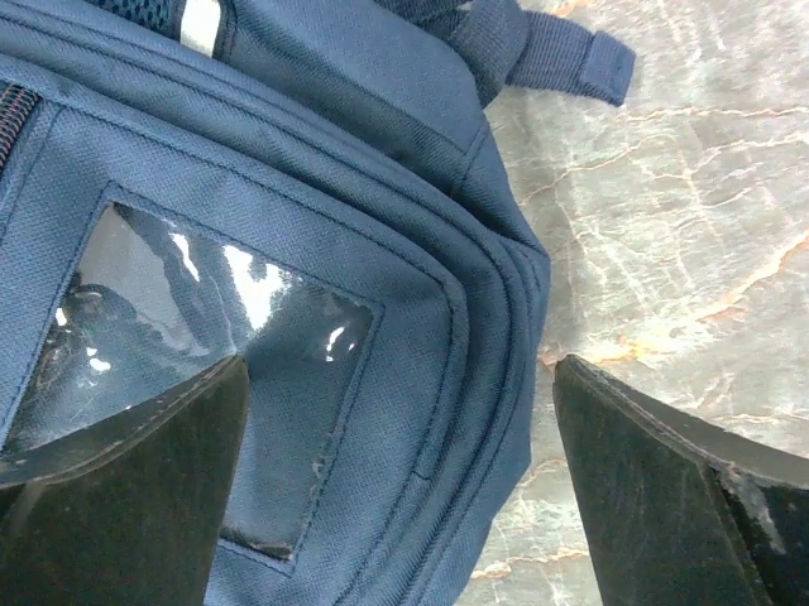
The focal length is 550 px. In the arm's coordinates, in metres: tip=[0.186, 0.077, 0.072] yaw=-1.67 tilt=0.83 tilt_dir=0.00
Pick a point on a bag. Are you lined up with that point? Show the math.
Bag: at (162, 208)
Spot straight below the gripper: (401, 365)
Gap right in the image ≈ -0.057 m
Gap up in the image ≈ 0.042 m
Image right, in the arm's axes = (cos(yaw), sin(yaw)) = (cos(-1.67), sin(-1.67)) = (-0.099, -0.995)
Image up, in the arm's axes = (-sin(yaw), cos(yaw)) = (0.995, -0.099)
Move = gap right · image right + gap up · image up = -0.057 · (-0.099, -0.995) + 0.042 · (0.995, -0.099) = (0.047, 0.053) m
Target = tip + move = (0.186, 0.077) + (0.047, 0.053) = (0.233, 0.130) m
Distance to move = √(0.047² + 0.053²) = 0.071 m
Lined up (within 0.02 m)? 0.071 ≥ 0.02, so no
